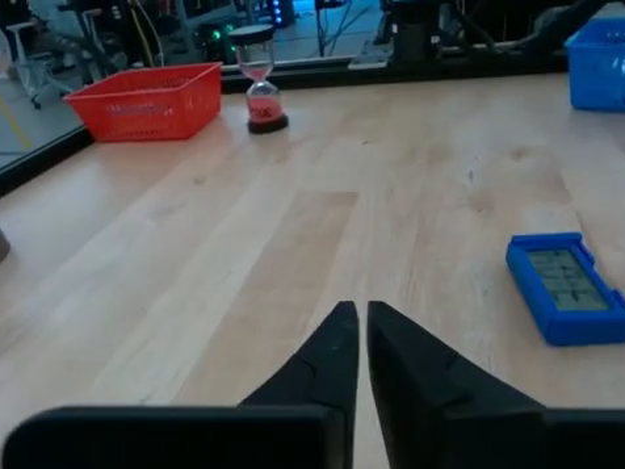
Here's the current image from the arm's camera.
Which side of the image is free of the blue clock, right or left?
left
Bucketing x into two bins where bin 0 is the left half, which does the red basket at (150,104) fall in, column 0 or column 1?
column 0
